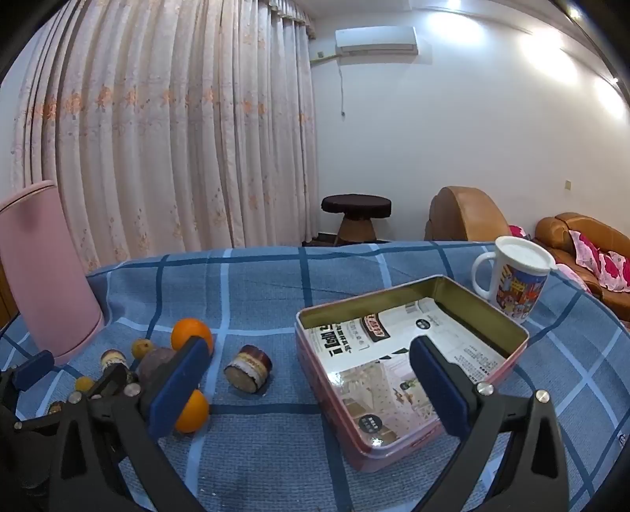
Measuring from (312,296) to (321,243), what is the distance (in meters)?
2.21

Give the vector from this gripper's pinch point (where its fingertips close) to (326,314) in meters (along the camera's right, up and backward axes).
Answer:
(0.018, -0.009, -0.113)

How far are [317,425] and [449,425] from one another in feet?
0.42

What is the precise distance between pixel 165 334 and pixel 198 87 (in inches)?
53.44

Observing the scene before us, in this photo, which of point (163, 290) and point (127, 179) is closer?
point (163, 290)

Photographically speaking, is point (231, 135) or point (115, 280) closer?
point (115, 280)

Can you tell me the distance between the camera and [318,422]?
164mm

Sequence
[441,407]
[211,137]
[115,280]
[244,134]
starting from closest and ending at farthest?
[441,407]
[115,280]
[211,137]
[244,134]

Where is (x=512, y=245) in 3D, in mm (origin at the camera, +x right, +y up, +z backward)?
(292, 34, -250)

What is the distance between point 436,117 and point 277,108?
1.49m

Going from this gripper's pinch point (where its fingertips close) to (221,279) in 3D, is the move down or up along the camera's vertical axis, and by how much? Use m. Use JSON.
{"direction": "up", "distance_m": 0.023}

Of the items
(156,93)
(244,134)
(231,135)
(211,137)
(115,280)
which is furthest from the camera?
(244,134)

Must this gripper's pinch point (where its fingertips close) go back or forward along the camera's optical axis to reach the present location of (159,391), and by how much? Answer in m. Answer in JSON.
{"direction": "back", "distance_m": 0.067}

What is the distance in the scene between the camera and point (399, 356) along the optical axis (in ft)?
0.72

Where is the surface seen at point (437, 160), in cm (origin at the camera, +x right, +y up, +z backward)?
(126.6, 105.6, -192.4)

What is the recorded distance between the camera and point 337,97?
6.664 feet

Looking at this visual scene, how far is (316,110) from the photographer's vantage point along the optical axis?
7.148ft

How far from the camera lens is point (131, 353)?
0.22 m

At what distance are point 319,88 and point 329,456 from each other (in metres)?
2.81

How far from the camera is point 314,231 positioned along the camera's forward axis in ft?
8.56

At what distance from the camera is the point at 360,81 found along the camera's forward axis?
185.9 cm

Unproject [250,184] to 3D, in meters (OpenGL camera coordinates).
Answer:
(-0.397, 0.599, -1.586)

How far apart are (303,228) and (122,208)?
1767 mm

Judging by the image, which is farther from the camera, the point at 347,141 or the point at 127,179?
the point at 347,141

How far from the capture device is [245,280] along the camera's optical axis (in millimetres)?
302

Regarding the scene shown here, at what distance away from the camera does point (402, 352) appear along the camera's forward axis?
0.742 ft

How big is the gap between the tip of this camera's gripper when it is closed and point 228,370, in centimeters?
10.2
